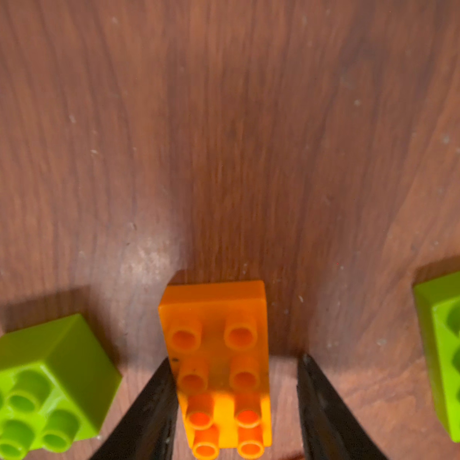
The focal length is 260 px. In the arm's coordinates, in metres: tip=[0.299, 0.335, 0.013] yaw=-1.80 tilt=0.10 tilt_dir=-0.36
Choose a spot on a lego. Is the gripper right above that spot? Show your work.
Lego: at (217, 338)
Where the gripper would land: (242, 373)
Offset right in the picture ≈ -0.008 m
Offset up in the picture ≈ 0.025 m
Picture right, in the arm's axes = (cos(yaw), sin(yaw)) = (cos(-1.80), sin(-1.80)) = (-0.227, -0.974)
Picture up, in the arm's axes = (-sin(yaw), cos(yaw)) = (0.974, -0.227)
Move = offset right × picture right + offset up × picture up = -0.008 × (-0.227, -0.974) + 0.025 × (0.974, -0.227) = (0.026, 0.002) m
New position = tip + move = (0.299, 0.335) + (0.026, 0.002) = (0.325, 0.337) m
Distance to move = √(0.026² + 0.002²) = 0.026 m
Lined up (within 0.02 m)? 0.026 ≥ 0.02, so no
